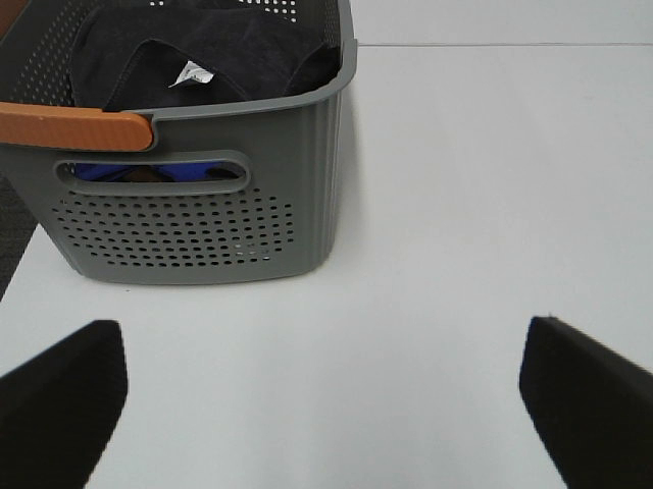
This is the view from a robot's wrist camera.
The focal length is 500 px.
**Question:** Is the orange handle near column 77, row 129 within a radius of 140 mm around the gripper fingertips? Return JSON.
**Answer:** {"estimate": false}

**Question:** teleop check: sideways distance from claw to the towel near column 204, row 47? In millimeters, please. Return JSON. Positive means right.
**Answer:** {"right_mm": -108}

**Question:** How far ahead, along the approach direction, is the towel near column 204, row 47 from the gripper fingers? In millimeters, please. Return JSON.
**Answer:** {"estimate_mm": 409}

